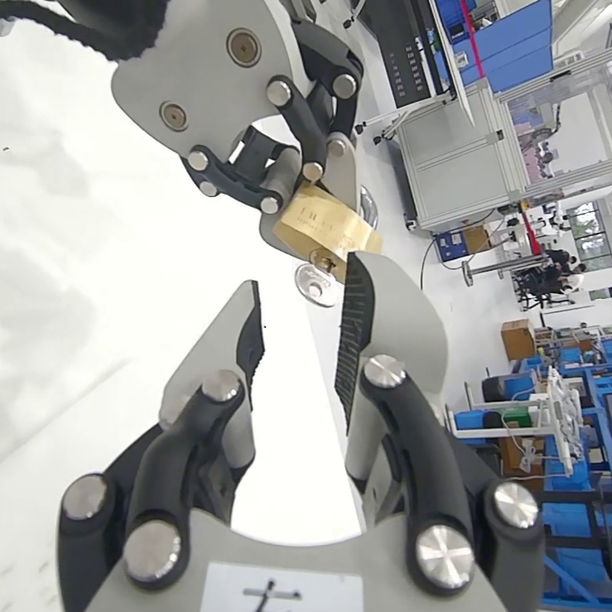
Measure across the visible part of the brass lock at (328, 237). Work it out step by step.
Physical size ≈ 2.8 cm
Opposite edges: (311, 262), (349, 207)
Size in the image = √((349 - 311)² + (262 - 207)²) = 67 px
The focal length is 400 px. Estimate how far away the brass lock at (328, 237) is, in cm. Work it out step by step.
Depth = focal length × physical size / size in the image = 400 × 2.8 / 67 = 16.7 cm
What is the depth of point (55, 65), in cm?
33.8
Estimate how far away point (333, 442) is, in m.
0.538
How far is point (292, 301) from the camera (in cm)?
54.0
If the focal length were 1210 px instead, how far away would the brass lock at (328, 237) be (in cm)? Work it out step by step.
Depth = focal length × physical size / size in the image = 1210 × 2.8 / 67 = 50.6 cm
